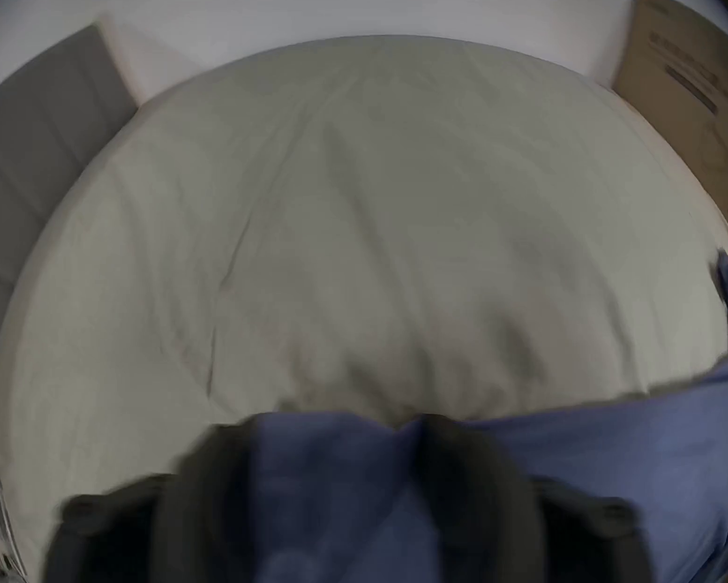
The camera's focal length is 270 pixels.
> What distance is pixel (538, 116) from the camera at in millimeters? Leave out the unit.
204
> How far away does pixel (445, 347) sit from the point where this was shot in millimeters? Leave out the unit.
106
> What is the depth value of pixel (574, 362) in millimeters? Leave out the unit.
96
> What is the distance between the camera and pixel (560, 310) in millimeters? Leave out the unit.
109
